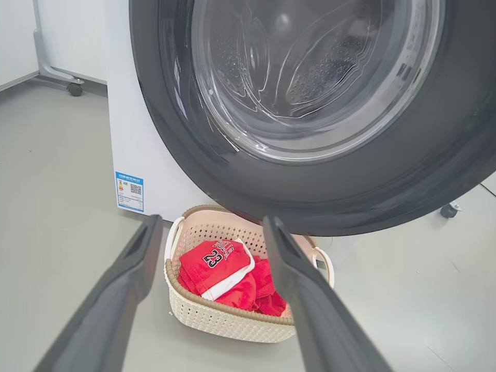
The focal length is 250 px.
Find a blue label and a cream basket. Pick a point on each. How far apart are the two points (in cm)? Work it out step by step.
Blue label: pixel (128, 191), depth ≈ 58.1 cm
Cream basket: pixel (221, 318), depth ≈ 40.4 cm
Offset in the image plane ≈ 29.6 cm
Depth offset = 58.1 - 40.4 = 17.7 cm
Distance = sqrt(offset in the image plane^2 + depth offset^2) = sqrt(29.6^2 + 17.7^2) = 34.5 cm
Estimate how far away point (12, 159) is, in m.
0.66
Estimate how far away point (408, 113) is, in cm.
34.8
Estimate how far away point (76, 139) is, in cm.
79.8
